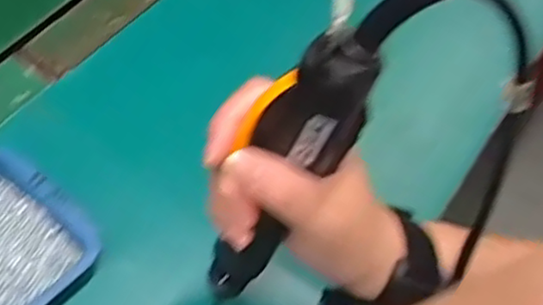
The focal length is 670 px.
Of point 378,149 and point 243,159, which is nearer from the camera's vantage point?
point 243,159

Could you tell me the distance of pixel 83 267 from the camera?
17.11 inches

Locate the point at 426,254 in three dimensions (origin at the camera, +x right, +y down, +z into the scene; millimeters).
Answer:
(80, 53, 359)

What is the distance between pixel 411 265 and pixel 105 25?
1.217ft

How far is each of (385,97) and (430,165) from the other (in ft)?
0.23

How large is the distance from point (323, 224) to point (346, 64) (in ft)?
0.27

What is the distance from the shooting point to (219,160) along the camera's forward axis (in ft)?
1.01

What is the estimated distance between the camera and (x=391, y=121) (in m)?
0.57

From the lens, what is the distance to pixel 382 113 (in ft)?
1.85

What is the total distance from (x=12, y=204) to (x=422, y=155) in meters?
0.33

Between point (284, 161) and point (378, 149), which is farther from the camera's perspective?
point (378, 149)

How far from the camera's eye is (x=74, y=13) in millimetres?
575

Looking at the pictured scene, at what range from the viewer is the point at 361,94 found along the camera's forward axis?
26.7 cm

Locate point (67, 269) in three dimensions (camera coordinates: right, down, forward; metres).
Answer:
(-0.135, 0.077, 0.433)

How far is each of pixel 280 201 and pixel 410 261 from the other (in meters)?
0.09

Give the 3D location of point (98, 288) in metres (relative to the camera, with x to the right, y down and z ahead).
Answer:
(-0.118, 0.092, 0.447)

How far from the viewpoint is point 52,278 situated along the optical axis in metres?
0.43

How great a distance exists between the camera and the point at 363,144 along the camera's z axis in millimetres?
576

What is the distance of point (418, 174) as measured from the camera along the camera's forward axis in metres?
0.58

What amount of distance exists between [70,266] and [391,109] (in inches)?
11.24
